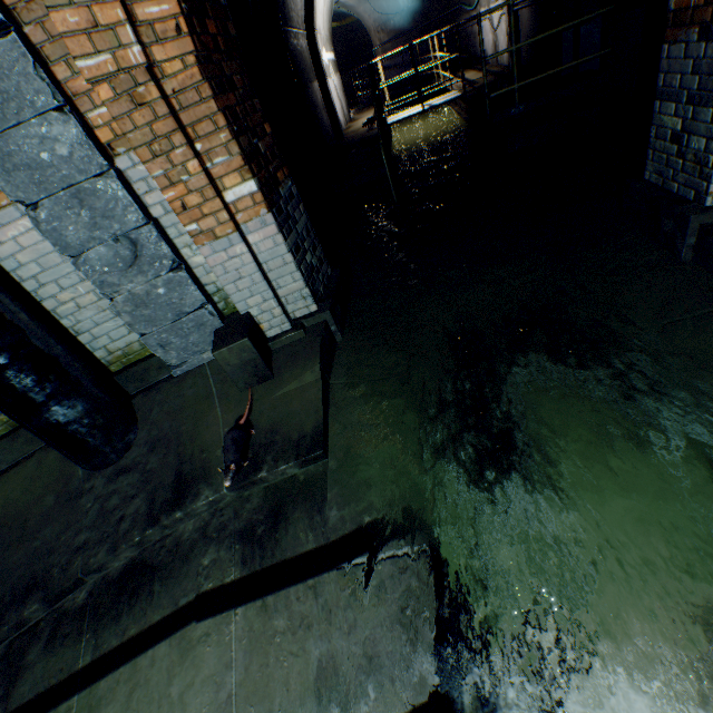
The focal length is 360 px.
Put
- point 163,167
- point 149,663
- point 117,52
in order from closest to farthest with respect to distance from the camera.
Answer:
point 149,663, point 117,52, point 163,167

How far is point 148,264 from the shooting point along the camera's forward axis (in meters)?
2.82

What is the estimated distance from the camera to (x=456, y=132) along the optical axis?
1001 centimetres

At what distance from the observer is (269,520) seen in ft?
7.89

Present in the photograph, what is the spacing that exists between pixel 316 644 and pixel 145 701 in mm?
966

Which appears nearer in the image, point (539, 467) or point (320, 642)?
point (320, 642)

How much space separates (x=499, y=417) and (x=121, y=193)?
3166 mm

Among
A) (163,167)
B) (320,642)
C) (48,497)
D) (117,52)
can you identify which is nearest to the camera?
(320,642)

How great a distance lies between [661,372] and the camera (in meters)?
2.33

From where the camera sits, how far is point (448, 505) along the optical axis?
2281 millimetres

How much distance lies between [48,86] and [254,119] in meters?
1.39

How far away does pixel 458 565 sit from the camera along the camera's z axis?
2061mm

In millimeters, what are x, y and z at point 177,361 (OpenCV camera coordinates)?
(-1662, 47, 3314)

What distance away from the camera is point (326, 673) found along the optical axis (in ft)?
5.50

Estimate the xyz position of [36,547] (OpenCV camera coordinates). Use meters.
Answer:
(-2.47, 1.47, 2.75)

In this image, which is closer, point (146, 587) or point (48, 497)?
point (146, 587)

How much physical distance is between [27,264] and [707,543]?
4.66 metres

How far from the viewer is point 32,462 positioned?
10.3 feet

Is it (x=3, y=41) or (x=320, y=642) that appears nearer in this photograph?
(x=320, y=642)

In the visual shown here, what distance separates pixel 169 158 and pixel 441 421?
2784 millimetres

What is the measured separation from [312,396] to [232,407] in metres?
0.76

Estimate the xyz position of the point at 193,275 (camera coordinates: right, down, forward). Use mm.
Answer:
(-1406, -696, 3070)

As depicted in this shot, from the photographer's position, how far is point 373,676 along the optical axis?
1.62 metres
